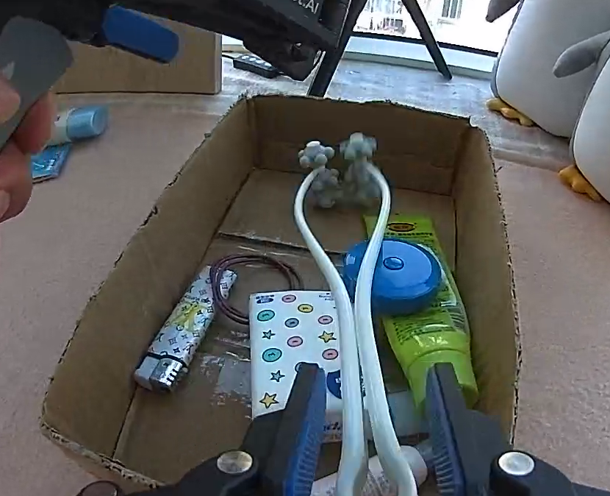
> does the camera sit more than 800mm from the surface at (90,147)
No
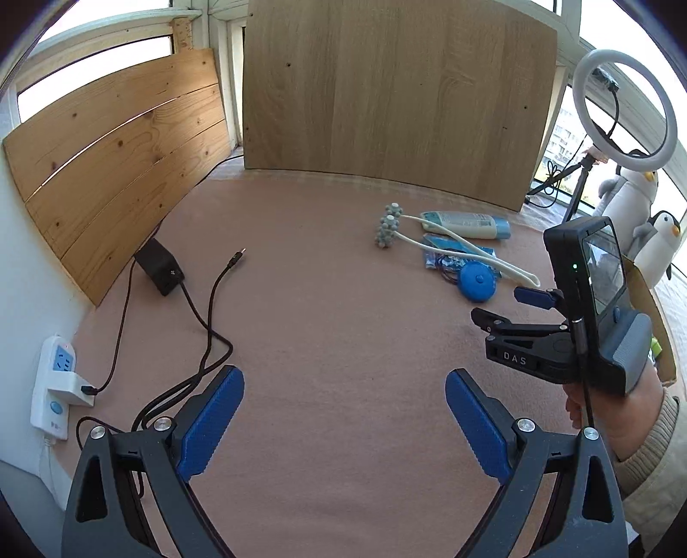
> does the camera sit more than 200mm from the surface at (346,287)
Yes
